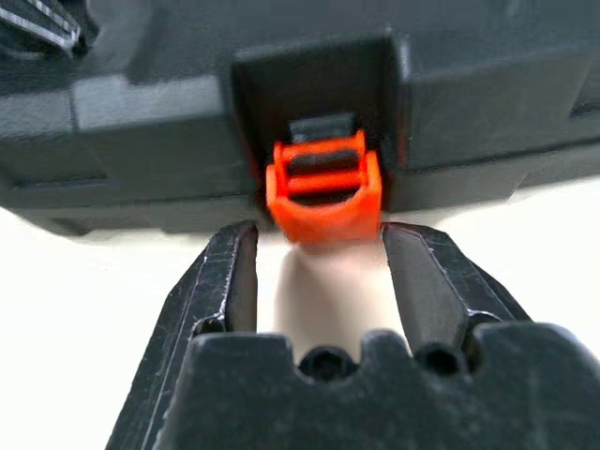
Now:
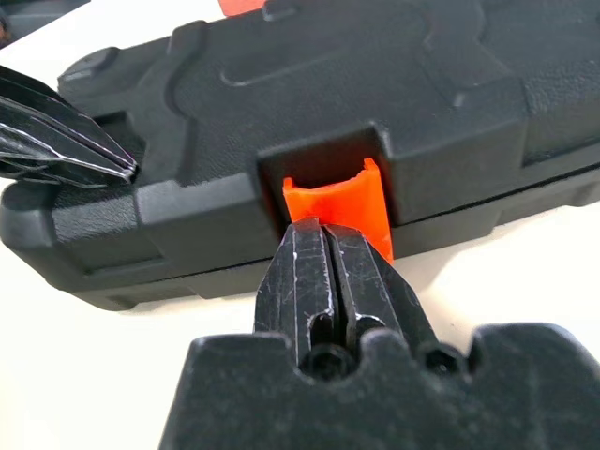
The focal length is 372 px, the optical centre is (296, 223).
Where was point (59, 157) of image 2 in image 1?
out of view
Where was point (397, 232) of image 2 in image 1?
[398, 181]
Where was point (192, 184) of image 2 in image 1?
[146, 81]
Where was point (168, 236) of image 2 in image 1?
[112, 149]
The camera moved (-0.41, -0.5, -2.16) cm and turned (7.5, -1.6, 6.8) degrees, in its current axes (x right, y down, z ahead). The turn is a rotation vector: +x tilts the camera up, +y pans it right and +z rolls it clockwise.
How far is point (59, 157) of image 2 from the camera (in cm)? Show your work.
Same point in image 1: out of view, so can't triangulate
Depth ≈ 10.9 cm
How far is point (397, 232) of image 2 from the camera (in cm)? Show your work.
Same point in image 1: (398, 181)
Lens distortion: small
Corrected for the turn = (398, 181) rotated by (-7.5, 1.6, -6.8) degrees = (406, 217)
Shift in y = 217 - 232 = -15 px
Pixels from centre = 217 - 223 = -6 px
Depth = (focal length × move down - pixels from centre × move ahead) / shift = (372 × (-0.5) - (-6) × (-2.16)) / (-15) = (-186 - 12.96) / (-15) = -198.96 / (-15) = 13.3 cm
